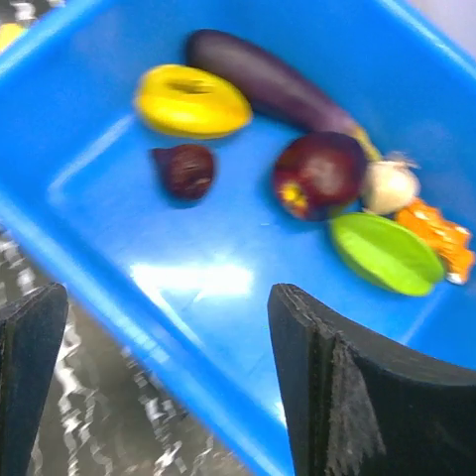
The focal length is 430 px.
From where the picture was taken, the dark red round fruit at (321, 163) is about 32 cm away.
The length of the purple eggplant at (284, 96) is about 14 cm.
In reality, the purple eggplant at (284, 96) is 4 cm wide.
